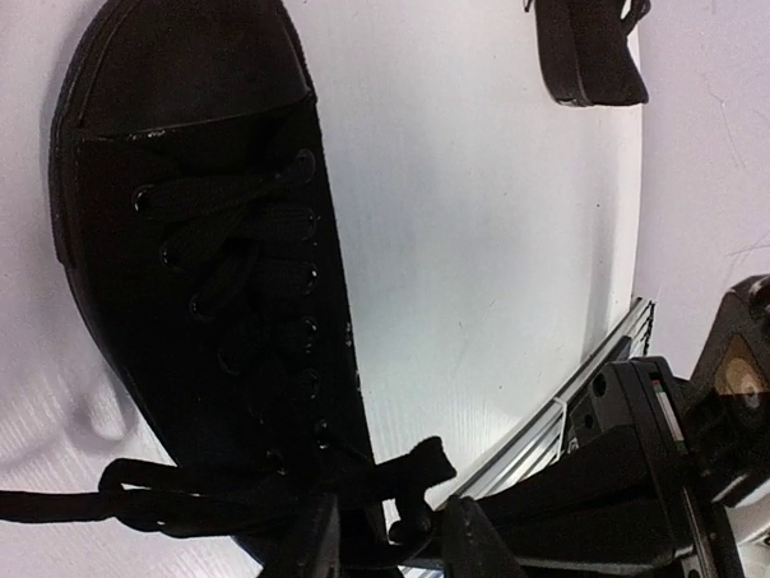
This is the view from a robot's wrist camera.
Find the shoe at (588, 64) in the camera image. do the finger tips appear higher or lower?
lower

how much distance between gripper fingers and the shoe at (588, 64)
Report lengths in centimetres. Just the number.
30.2

